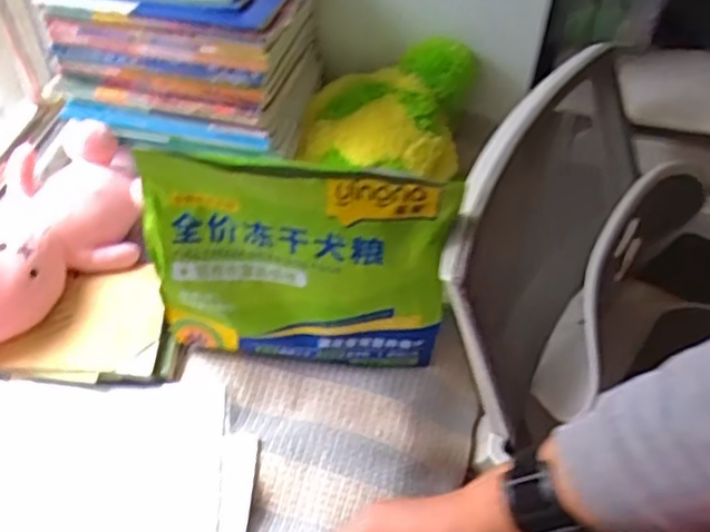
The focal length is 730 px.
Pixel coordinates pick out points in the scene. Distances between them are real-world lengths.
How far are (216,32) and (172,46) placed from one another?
0.066 metres

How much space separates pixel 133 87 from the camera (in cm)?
92.5

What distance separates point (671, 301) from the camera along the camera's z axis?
1.170 metres

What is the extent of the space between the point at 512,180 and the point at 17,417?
29.27 inches

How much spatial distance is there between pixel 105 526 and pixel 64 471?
0.086m

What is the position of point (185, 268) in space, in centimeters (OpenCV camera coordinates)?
(-17.6, 0.3, 74.2)

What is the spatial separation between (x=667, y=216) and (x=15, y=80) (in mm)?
915

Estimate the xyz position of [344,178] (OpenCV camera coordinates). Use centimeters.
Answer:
(-1.0, -8.1, 67.2)

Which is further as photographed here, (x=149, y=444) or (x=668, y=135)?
(x=668, y=135)

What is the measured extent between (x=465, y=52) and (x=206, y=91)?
13.97 inches

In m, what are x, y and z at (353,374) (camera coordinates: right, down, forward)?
(-0.002, 0.123, 0.829)

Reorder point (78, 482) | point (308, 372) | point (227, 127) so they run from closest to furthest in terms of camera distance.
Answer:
point (78, 482), point (308, 372), point (227, 127)

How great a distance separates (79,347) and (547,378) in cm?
54.9

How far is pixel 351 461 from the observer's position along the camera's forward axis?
2.513 feet

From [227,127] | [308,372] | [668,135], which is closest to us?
[308,372]

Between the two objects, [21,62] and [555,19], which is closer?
[21,62]

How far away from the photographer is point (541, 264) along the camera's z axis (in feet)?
3.912

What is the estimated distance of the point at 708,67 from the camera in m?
1.084

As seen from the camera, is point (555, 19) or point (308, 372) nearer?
point (308, 372)

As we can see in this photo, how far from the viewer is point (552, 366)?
890mm

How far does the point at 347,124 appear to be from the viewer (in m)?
0.939

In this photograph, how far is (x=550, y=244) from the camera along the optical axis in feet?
3.849

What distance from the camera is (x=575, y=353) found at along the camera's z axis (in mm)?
886
